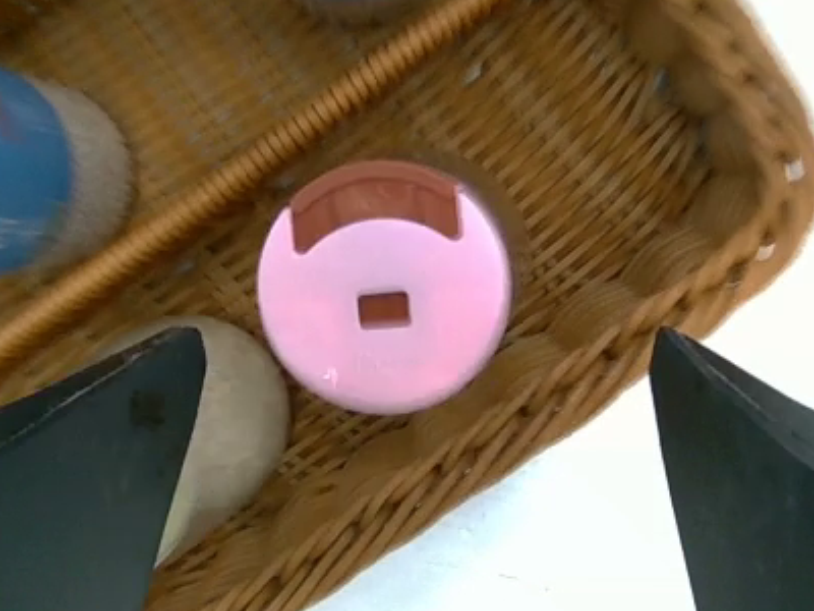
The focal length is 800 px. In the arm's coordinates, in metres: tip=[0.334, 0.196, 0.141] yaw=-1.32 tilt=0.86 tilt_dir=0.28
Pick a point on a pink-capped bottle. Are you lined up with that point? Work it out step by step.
Pink-capped bottle: pixel (385, 290)
Going straight down, the gripper lands at: (424, 351)
Offset right in the picture: about -0.006 m
Offset up in the picture: about 0.012 m
Picture right, in the arm's axes = (cos(yaw), sin(yaw)) = (cos(-1.32), sin(-1.32)) = (0.248, -0.969)
Picture up, in the arm's axes = (-sin(yaw), cos(yaw)) = (0.969, 0.248)
Move = offset right * picture right + offset up * picture up = -0.006 * (0.248, -0.969) + 0.012 * (0.969, 0.248) = (0.010, 0.009) m
Target = tip + move = (0.334, 0.196) + (0.010, 0.009) = (0.344, 0.205) m
Length of the move = sqrt(0.010^2 + 0.009^2) = 0.013 m
Lined up (within 0.02 m)? 0.013 < 0.02, so yes
